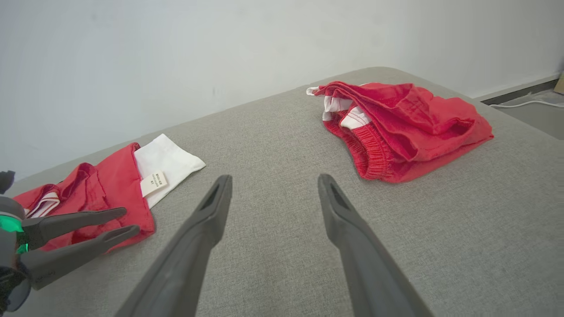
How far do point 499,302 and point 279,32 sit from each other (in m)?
0.590

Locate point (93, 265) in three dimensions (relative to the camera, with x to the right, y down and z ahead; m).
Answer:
(-0.189, 0.109, 0.207)

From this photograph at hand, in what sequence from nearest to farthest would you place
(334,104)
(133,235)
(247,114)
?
(133,235) → (334,104) → (247,114)

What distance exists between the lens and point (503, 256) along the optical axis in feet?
0.498

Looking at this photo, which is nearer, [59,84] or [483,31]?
[59,84]

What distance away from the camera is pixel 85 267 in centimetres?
20.7

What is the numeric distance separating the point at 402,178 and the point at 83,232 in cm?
33.0

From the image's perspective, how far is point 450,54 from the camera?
639 millimetres

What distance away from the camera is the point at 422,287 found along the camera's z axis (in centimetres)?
15.0

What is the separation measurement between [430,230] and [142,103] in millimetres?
663

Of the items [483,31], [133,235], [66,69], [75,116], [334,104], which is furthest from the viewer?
[483,31]

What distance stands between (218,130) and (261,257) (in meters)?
0.240

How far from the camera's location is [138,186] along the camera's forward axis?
25.9cm

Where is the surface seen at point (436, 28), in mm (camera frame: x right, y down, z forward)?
(441, -369, 587)

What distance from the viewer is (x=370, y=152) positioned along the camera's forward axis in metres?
0.201

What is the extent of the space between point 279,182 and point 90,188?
262 millimetres

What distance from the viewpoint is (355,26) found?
55.1cm

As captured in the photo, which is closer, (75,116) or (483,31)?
(75,116)

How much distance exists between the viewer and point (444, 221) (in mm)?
178

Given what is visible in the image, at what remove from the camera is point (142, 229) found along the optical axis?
218 millimetres

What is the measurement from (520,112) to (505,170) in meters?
0.907

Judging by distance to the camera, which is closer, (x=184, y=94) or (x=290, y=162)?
(x=290, y=162)

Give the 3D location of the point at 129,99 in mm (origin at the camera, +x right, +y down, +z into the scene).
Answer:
(-399, -154, 552)
